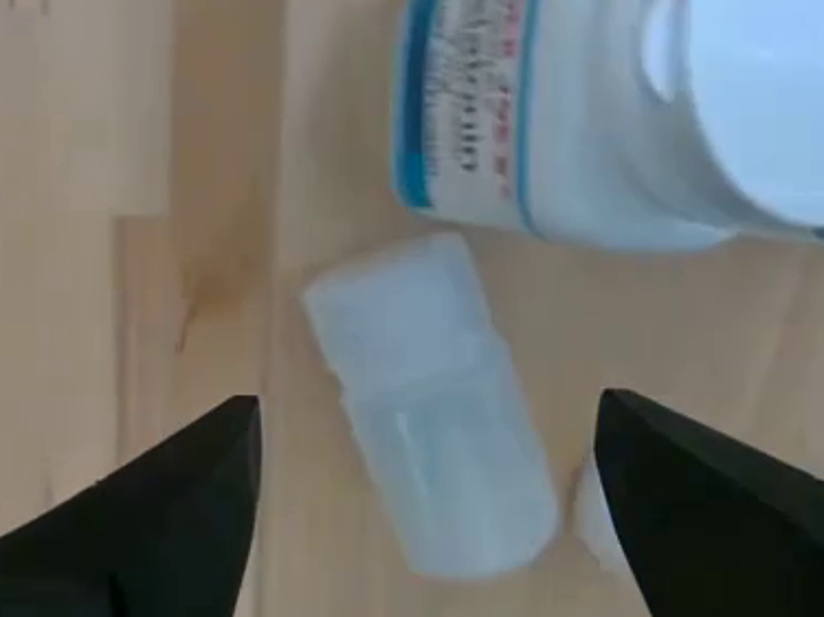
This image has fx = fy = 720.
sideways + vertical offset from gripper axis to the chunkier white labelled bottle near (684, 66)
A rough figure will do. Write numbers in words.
twenty-four millimetres to the right / fifty-three millimetres up

